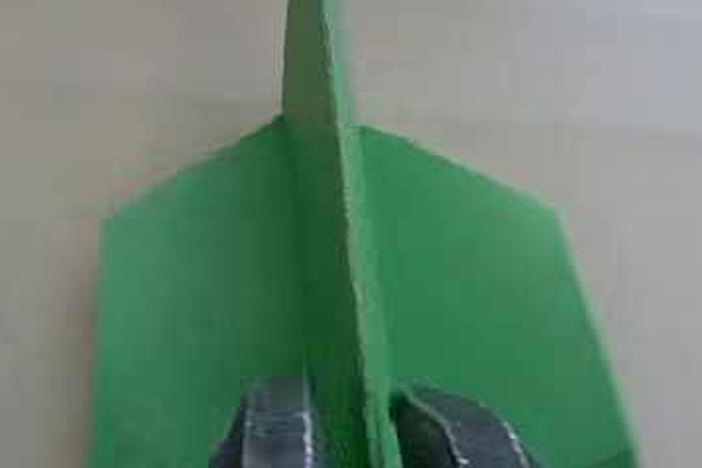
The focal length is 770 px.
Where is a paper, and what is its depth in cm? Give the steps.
Location: (209, 288)
Edge pixels: (103, 270), (567, 248)
Span in the image = √((567 - 103)² + (270 - 248)²) = 465 px
Physical span ≈ 8.8 cm
Depth = focal length × physical span / span in the image = 770 × 8.8 / 465 = 14.6 cm
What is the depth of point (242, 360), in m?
0.13
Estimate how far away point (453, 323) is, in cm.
13.6
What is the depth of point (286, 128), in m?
0.16
